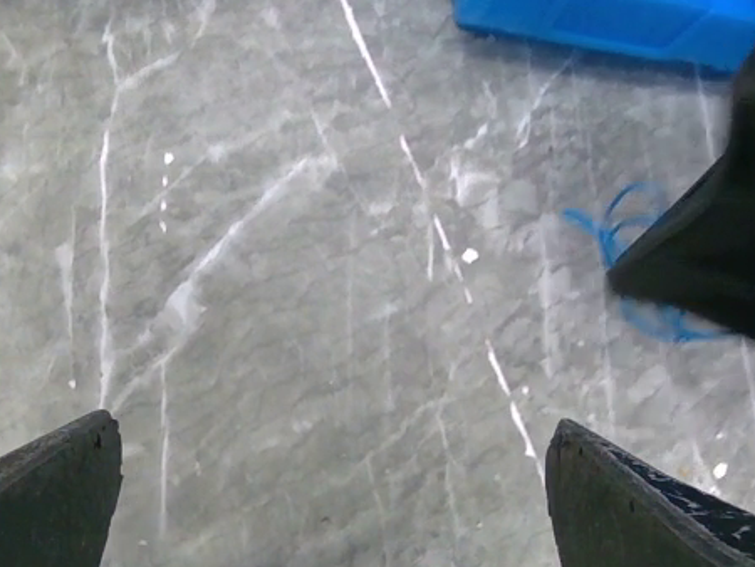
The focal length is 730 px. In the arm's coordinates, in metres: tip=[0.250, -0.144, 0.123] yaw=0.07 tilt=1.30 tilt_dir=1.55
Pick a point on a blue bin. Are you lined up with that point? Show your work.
Blue bin: at (682, 7)
Where the gripper would land, going straight down: (243, 516)
Offset right in the picture ≈ 0.167 m
Offset up in the picture ≈ 0.224 m
Picture right, in the arm's axes = (cos(yaw), sin(yaw)) = (cos(0.07), sin(0.07)) = (0.998, 0.070)
Picture up, in the arm's axes = (-sin(yaw), cos(yaw)) = (-0.070, 0.998)
Move = offset right × picture right + offset up × picture up = 0.167 × (0.998, 0.070) + 0.224 × (-0.070, 0.998) = (0.151, 0.235) m
Goal = tip + move = (0.250, -0.144) + (0.151, 0.235) = (0.401, 0.091) m
Distance to move = √(0.151² + 0.235²) = 0.279 m
Lined up (within 0.02 m)? 0.279 ≥ 0.02, so no
